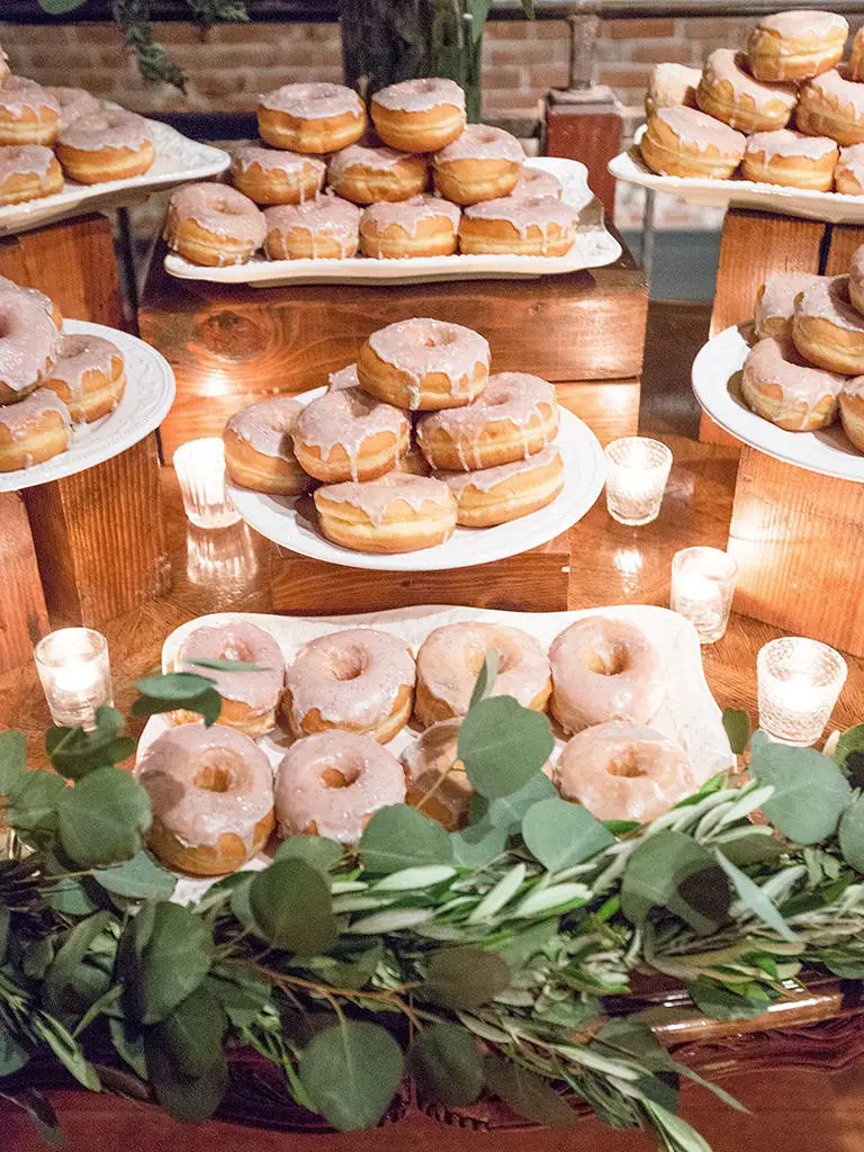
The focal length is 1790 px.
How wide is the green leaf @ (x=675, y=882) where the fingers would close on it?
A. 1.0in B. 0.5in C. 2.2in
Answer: C
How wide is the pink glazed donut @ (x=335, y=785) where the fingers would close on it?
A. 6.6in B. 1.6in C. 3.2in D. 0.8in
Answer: C
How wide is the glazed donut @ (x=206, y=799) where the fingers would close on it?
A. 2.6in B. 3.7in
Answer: B
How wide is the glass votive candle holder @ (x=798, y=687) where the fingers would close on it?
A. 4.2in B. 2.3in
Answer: B
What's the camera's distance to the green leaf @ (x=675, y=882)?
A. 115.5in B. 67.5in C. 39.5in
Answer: C
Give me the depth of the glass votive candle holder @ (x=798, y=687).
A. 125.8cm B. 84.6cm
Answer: A
